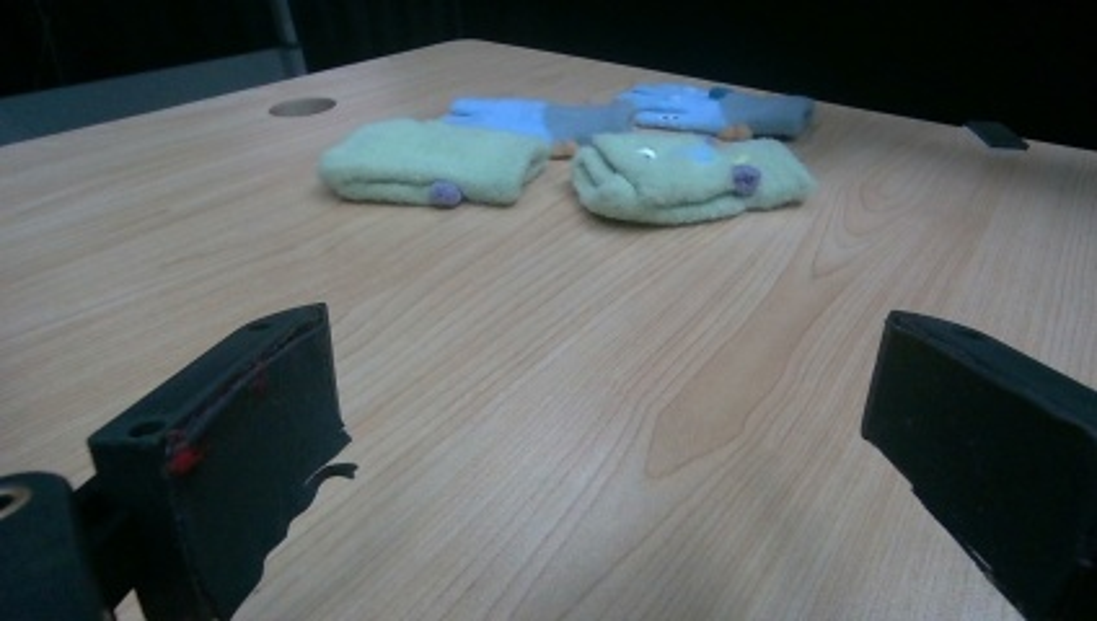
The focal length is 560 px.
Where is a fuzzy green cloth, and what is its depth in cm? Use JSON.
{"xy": [653, 177], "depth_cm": 25.8}
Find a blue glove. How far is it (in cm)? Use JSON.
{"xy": [565, 125], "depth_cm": 34.9}
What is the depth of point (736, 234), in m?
0.264
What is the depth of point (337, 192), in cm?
29.3
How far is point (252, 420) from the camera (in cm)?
6.9
